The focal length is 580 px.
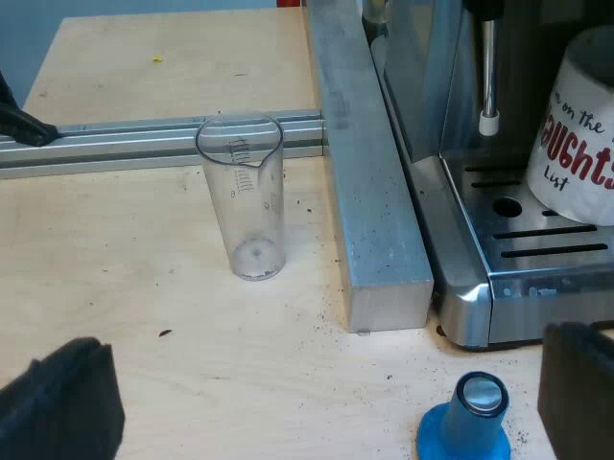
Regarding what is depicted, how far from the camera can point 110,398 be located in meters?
0.119

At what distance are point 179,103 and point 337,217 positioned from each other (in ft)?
0.771

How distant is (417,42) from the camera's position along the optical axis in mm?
386

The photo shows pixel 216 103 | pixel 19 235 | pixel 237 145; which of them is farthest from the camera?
pixel 216 103

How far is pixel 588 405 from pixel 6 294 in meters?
0.397

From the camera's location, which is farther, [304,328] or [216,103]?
[216,103]

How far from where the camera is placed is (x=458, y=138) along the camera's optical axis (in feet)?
1.327

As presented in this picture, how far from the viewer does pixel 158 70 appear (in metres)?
0.583

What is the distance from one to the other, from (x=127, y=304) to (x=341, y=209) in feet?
0.518

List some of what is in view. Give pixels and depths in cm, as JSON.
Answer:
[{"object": "long grey metal block", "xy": [369, 192], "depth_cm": 39.3}, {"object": "slotted drip tray", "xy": [537, 244], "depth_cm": 35.2}, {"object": "blue tamper", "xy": [475, 422], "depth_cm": 26.9}, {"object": "wooden tabletop", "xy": [144, 287], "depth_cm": 40.4}, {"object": "steam wand", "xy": [488, 67], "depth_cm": 35.8}, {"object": "mug", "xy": [576, 144], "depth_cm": 33.4}]

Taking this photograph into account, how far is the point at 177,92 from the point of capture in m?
0.558

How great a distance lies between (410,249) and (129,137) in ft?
0.842

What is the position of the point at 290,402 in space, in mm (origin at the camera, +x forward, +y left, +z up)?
(344, 15, -93)

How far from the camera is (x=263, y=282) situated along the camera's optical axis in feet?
1.329

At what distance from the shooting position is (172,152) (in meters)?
0.482

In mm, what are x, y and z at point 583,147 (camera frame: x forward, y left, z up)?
(330, -151, 55)

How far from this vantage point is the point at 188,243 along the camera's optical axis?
0.430m

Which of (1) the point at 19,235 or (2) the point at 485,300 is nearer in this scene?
(2) the point at 485,300
